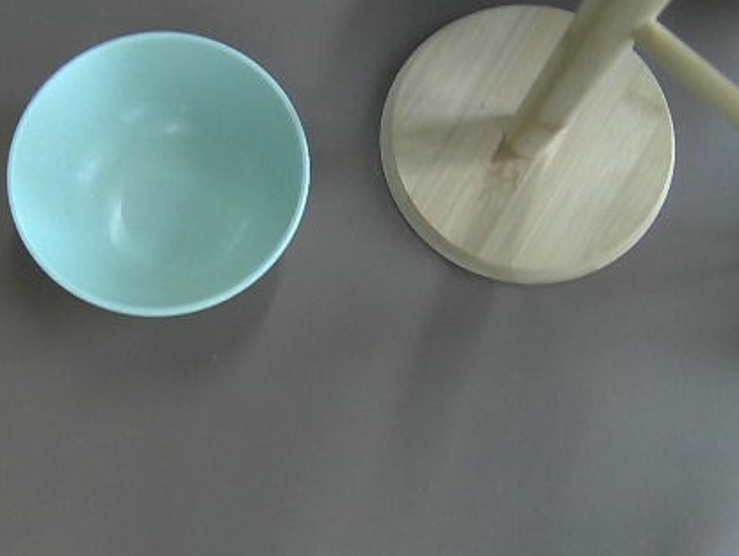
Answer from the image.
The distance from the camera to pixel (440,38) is 0.44 m.
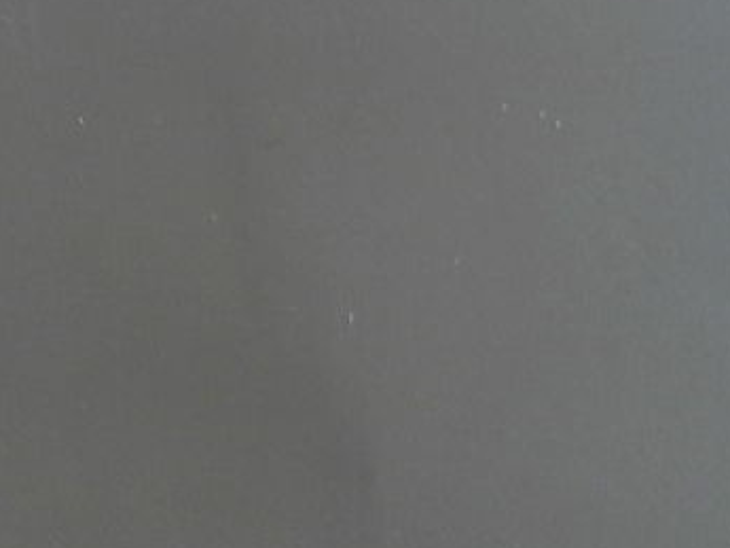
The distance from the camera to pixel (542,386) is 0.24 m.
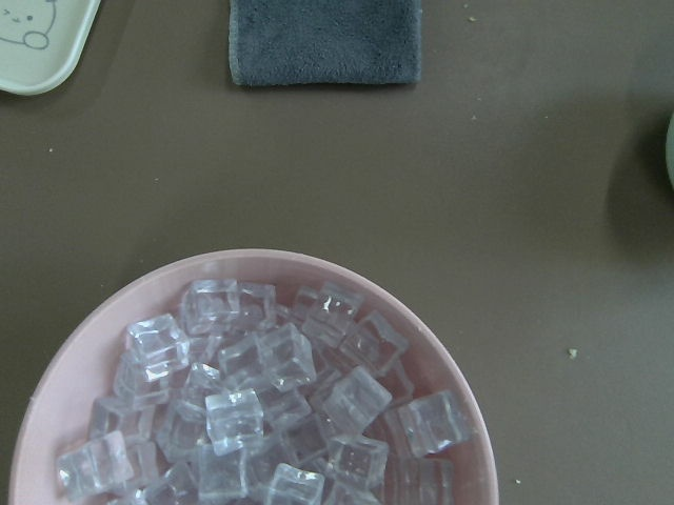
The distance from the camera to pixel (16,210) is 0.32 m.
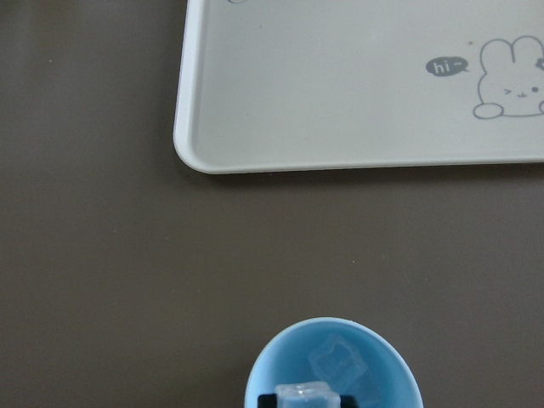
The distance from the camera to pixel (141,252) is 0.30 m.
